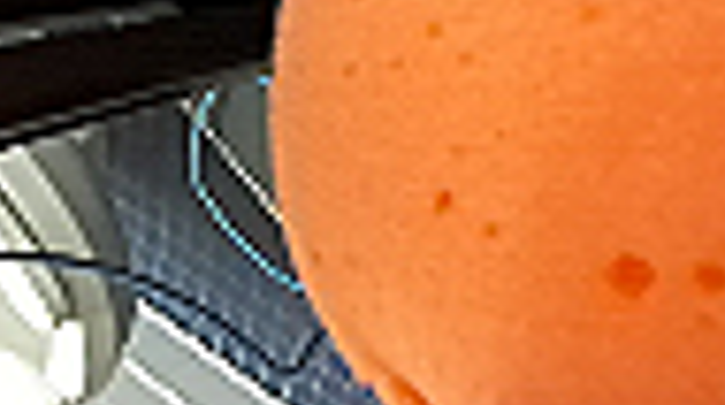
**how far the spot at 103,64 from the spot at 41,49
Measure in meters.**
0.015

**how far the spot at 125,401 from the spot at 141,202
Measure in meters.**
0.344

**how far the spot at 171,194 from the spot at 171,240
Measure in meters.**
0.099

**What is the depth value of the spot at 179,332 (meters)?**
1.349

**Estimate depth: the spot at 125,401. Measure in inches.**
48.5

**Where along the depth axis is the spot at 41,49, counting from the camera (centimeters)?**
18.3

